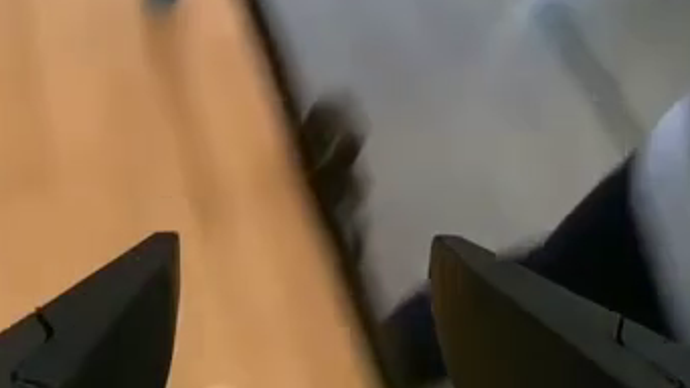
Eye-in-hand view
How much extra depth does the spot at pixel (x=442, y=211) have over the spot at pixel (x=88, y=344) in inches? Roughly is fine. Digits only.
=> 66
How much extra depth does the spot at pixel (x=682, y=27) have over the spot at pixel (x=201, y=215) in inches? Roughly is fine. Digits only.
=> 93
How much extra depth does the spot at pixel (x=614, y=55) have over the spot at pixel (x=197, y=235) in inches? Roughly is fine. Digits only.
=> 81
What depth does the camera see the spot at pixel (x=183, y=354) at in inches? Roughly is fine. Digits only.
=> 17
Estimate the distance that separates the spot at pixel (x=183, y=354) and the spot at pixel (x=201, y=215). (Unit: inches) Roughly is fine. Digits only.
=> 4
Determine the distance from the spot at pixel (x=442, y=211) to the spot at pixel (x=614, y=55). (Unit: inches) Roughly is fine. Digits only.
=> 47
